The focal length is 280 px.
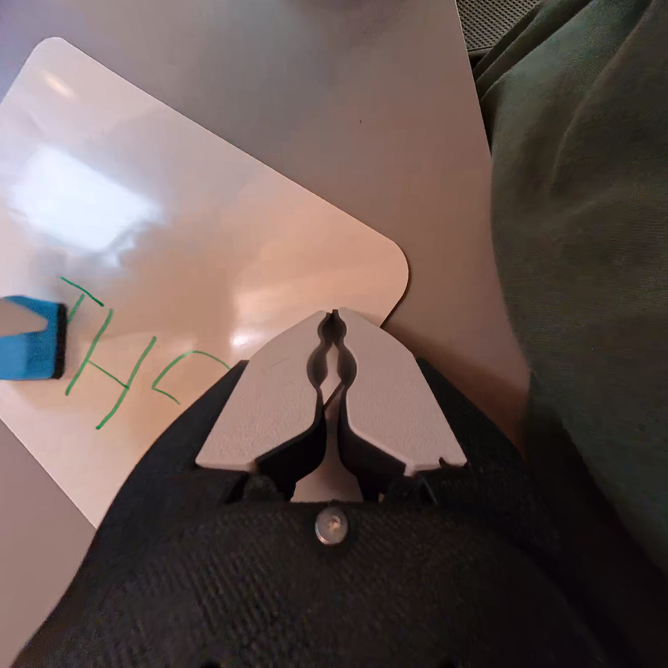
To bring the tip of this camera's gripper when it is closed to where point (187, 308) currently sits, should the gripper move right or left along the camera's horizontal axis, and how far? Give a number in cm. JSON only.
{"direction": "left", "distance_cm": 8.7}

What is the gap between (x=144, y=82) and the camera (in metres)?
0.184

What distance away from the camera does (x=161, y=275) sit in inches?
6.72

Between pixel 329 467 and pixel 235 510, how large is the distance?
0.327 ft

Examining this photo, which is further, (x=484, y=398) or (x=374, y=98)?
(x=374, y=98)

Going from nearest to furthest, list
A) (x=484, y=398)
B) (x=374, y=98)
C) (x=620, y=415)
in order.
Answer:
(x=620, y=415)
(x=484, y=398)
(x=374, y=98)

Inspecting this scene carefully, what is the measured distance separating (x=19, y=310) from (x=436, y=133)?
9.29 inches

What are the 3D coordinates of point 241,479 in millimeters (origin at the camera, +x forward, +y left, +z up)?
(61, 20, -32)

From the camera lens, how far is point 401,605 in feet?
0.135

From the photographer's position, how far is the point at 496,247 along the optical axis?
0.433 ft

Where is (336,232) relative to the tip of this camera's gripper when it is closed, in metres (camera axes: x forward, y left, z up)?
(0.007, -0.002, 0.046)

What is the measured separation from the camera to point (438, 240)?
14.2 cm

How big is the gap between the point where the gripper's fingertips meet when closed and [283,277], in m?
0.038

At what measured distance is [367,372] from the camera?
90mm

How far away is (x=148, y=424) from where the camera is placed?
0.165 meters

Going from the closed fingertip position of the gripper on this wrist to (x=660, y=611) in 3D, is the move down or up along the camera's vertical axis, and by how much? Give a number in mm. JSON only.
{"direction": "down", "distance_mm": 114}

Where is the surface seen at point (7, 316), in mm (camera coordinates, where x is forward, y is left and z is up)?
(141, 165, 9)

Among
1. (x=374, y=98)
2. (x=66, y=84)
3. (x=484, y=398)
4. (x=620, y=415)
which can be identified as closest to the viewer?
(x=620, y=415)

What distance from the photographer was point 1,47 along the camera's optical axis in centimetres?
21.3

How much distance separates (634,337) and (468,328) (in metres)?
0.057

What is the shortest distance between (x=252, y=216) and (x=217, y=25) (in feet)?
0.425

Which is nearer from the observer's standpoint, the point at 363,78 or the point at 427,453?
the point at 427,453

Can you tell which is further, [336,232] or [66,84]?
[66,84]

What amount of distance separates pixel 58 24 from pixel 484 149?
31.1 centimetres

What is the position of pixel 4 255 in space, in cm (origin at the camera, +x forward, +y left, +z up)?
(19.6, 23.1, 5.5)

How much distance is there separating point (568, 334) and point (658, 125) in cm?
6.7

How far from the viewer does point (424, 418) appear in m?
0.075
